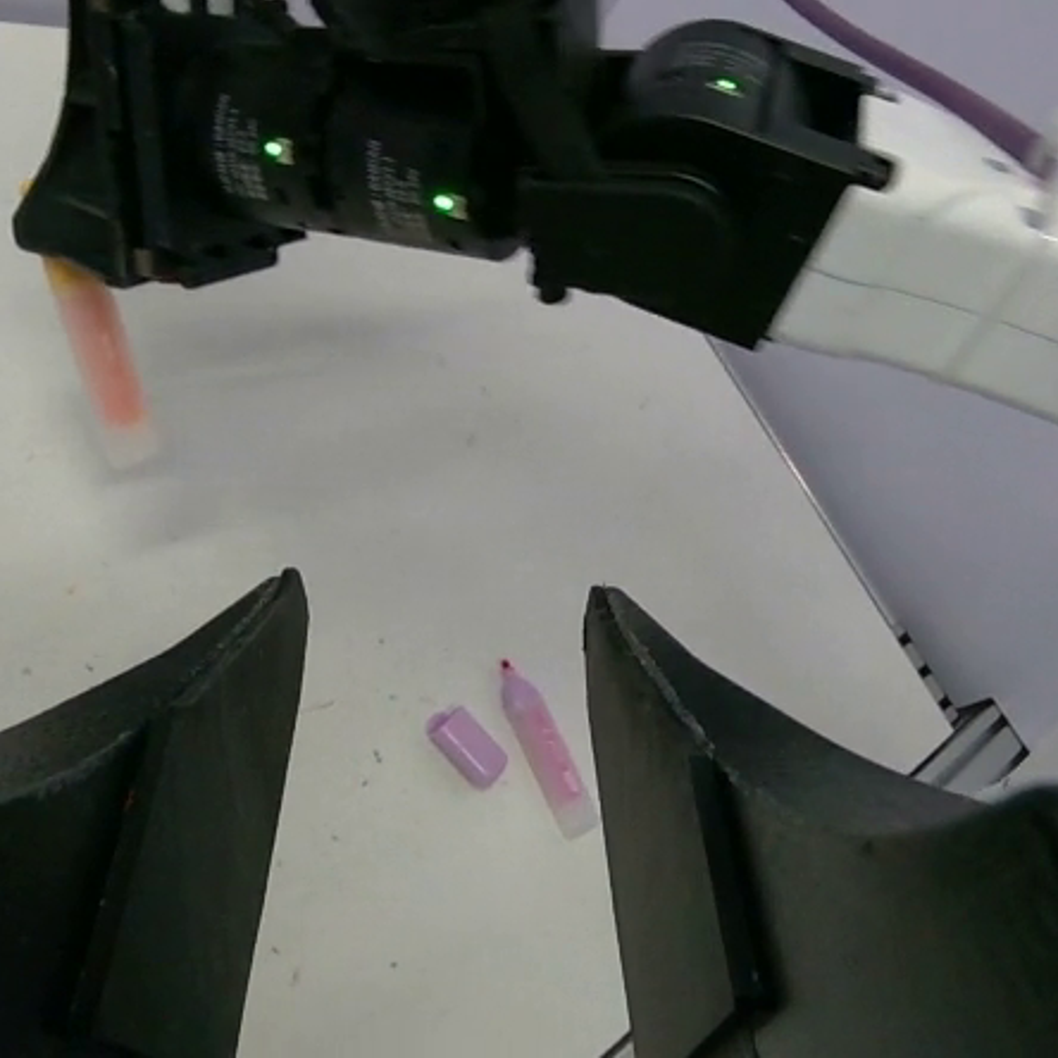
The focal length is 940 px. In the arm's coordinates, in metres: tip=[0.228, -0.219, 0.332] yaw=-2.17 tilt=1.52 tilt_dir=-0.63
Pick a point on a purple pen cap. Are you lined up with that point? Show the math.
Purple pen cap: pixel (456, 735)
Spot straight below the gripper: (71, 935)
Offset right in the image ≈ 0.164 m
Offset up in the image ≈ 0.113 m
Image right, in the arm's axes = (cos(yaw), sin(yaw)) = (cos(-2.17), sin(-2.17)) = (-0.564, -0.826)
Image up, in the arm's axes = (-sin(yaw), cos(yaw)) = (0.826, -0.564)
Move = offset right × image right + offset up × image up = 0.164 × (-0.564, -0.826) + 0.113 × (0.826, -0.564) = (0.001, -0.199) m
New position = tip + move = (0.228, -0.219) + (0.001, -0.199) = (0.229, -0.418) m
Length of the move = √(0.001² + (-0.199)²) = 0.199 m
Lined up (within 0.02 m)? 0.199 ≥ 0.02, so no
